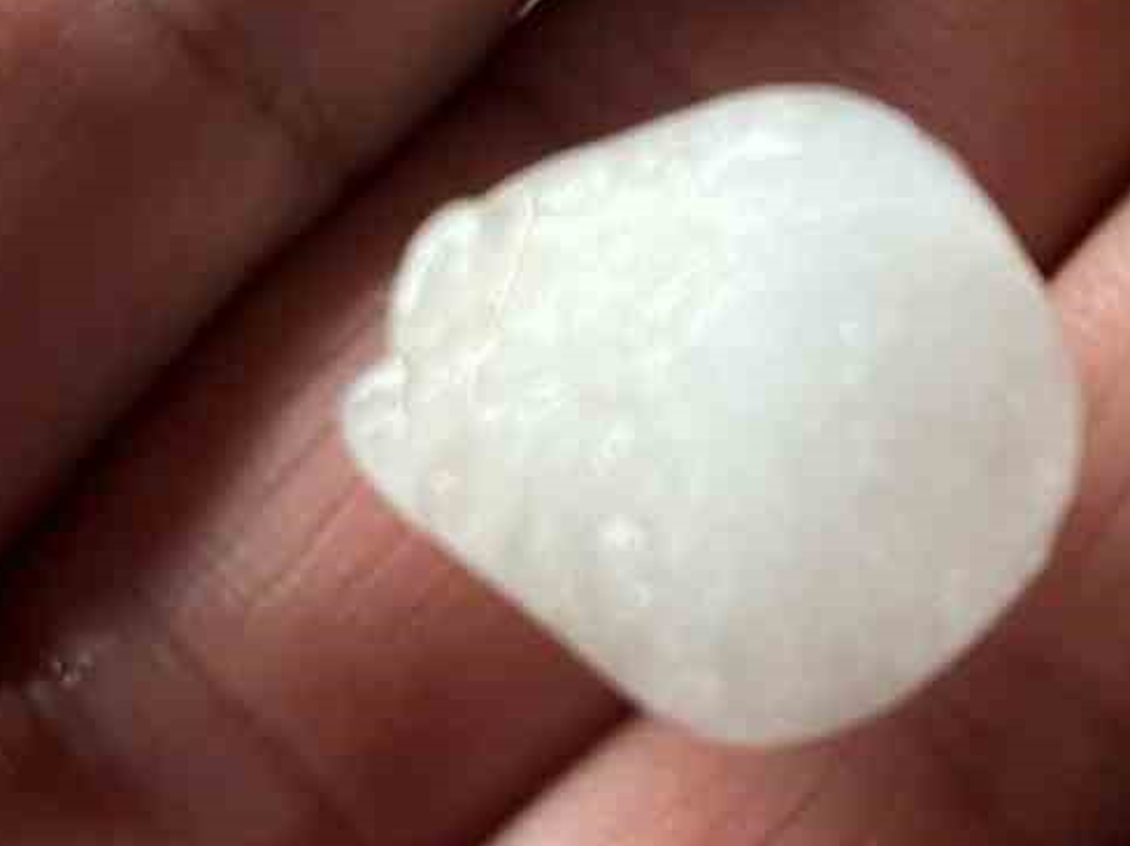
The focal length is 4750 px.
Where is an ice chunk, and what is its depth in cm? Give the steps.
Pixel: (733, 407)
Endpoints: (398, 347), (1075, 468)
Span in pixels = sqrt((1075 - 398)^2 + (468 - 347)^2) = 688 px
True span ≈ 2.8 cm
Depth = focal length * true span / span in pixels = 4750 * 2.8 / 688 = 19.3 cm
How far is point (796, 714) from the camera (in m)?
0.191
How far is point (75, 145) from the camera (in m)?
0.198
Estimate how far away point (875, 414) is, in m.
0.193
